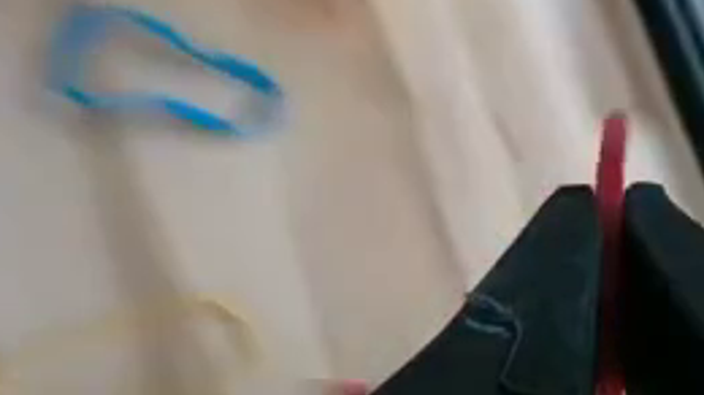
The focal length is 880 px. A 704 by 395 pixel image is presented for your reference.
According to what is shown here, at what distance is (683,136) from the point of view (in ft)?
1.23

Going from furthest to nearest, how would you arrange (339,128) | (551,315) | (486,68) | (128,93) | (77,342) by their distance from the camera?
(486,68) → (339,128) → (128,93) → (77,342) → (551,315)

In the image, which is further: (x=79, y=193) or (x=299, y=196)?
(x=299, y=196)

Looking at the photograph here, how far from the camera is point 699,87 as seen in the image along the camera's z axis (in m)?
0.37

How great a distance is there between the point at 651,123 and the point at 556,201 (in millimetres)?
297

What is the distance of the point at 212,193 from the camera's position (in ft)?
1.01

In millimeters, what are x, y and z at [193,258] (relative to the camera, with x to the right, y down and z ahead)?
(-48, 18, 300)

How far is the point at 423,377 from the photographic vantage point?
65 mm

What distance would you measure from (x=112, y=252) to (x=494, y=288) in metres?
0.23

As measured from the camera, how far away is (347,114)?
330 mm

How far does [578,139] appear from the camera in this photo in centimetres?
35.8

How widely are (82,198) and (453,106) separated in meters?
0.14

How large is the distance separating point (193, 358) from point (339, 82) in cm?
10.8

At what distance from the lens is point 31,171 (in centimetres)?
29.2

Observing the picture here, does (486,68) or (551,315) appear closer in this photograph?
(551,315)

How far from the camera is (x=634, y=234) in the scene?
0.286 feet

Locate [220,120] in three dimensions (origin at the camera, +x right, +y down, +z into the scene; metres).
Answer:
(-0.043, -0.027, 0.312)

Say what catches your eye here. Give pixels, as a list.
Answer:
- thin red band [610, 174]
